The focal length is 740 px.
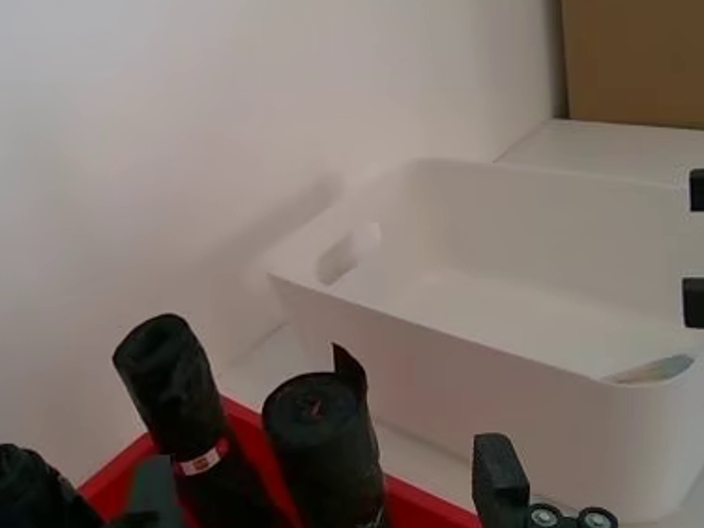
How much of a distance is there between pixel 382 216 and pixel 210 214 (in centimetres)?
14.3

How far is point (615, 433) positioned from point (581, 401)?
22 mm

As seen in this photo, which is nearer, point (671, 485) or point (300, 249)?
point (671, 485)

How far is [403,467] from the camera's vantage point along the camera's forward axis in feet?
1.61

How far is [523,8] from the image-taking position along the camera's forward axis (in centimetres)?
84.0

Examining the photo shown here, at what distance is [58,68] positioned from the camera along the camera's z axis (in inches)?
18.02

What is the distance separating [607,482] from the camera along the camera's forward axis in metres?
0.40

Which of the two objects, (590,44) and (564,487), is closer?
(564,487)

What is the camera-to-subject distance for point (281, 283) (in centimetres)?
50.8

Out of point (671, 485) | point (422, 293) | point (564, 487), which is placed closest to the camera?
point (671, 485)

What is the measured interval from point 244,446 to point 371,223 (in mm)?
227

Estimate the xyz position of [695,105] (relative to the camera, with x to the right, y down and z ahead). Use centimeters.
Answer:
(36.5, -16.9, 80.5)

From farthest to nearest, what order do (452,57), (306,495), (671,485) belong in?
(452,57), (671,485), (306,495)

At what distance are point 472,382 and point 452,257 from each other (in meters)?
0.24

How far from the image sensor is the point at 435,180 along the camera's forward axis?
0.62 meters

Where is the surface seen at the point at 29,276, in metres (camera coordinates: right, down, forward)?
(-0.214, 0.008, 0.474)

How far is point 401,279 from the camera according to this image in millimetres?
643

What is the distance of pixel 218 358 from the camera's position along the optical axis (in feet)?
2.02

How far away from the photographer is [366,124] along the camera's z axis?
0.69 metres

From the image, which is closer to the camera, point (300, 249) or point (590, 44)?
point (300, 249)

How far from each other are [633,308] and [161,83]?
0.38m

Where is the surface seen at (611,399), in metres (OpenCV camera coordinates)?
(0.122, 0.064, 0.361)

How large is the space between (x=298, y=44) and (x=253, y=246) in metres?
0.17
